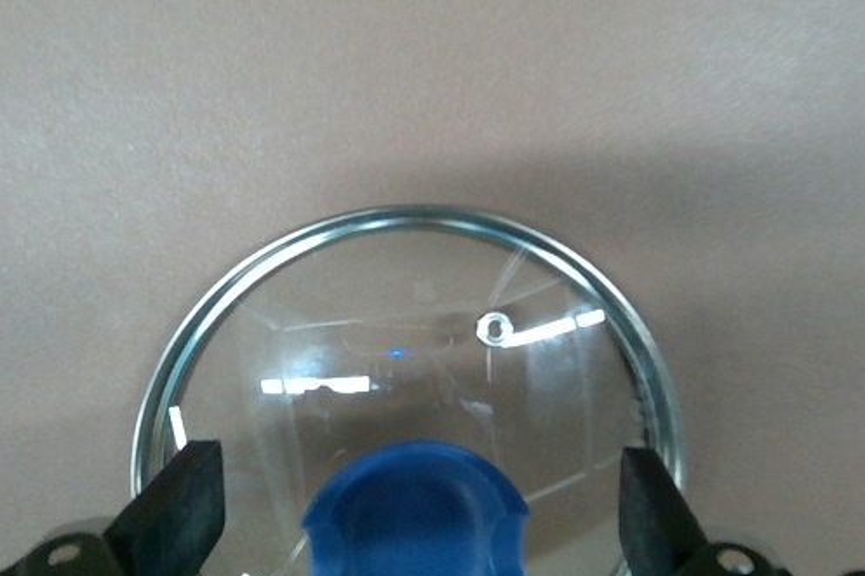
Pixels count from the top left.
how far up or down should you move the gripper, in its own frame, to line up on the blue knob seen at (416, 547)? Answer in cm. -> down by 1.9 cm
L/R offset to the blue knob seen at (416, 547) from the tips? Answer in cm. -> left by 0.2 cm
